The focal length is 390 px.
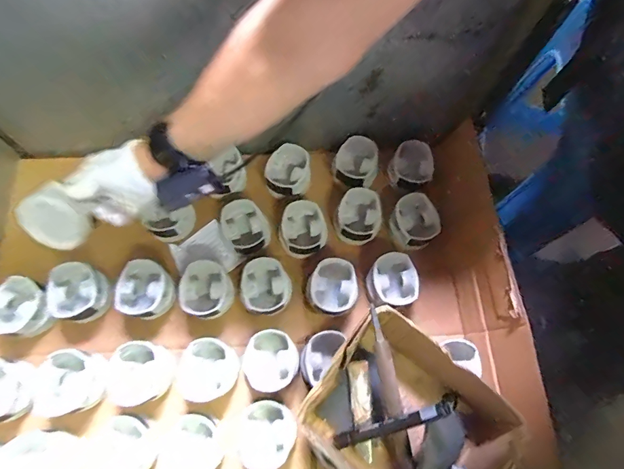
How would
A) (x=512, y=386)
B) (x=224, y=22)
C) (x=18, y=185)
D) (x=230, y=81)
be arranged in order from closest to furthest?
(x=230, y=81) < (x=224, y=22) < (x=512, y=386) < (x=18, y=185)

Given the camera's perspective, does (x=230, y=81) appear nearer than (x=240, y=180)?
Yes

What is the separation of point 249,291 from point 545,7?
48.3 cm

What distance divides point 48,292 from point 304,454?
41.0 centimetres

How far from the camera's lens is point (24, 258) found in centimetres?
58.1

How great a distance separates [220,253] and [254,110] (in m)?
0.293

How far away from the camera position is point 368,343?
19.96 inches

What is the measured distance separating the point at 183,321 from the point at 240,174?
23.9 cm

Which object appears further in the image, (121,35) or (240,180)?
(240,180)

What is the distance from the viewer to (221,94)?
360 millimetres

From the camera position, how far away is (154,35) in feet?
1.469

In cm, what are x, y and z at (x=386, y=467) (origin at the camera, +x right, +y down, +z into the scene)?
(9.3, 29.0, 47.5)

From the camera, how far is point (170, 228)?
0.569 m

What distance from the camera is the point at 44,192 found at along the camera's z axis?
0.462m

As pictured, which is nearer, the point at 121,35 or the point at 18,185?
the point at 121,35

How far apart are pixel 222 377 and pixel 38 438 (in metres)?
0.242

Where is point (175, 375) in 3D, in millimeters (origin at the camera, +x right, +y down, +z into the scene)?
(-182, 188, 512)

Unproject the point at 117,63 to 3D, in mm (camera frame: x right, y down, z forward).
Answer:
(-246, -216, 497)

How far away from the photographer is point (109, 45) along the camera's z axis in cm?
47.9

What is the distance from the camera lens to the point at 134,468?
476 millimetres

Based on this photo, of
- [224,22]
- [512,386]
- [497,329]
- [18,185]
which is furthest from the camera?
[18,185]

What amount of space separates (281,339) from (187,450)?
183 mm

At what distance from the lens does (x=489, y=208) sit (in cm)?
62.0
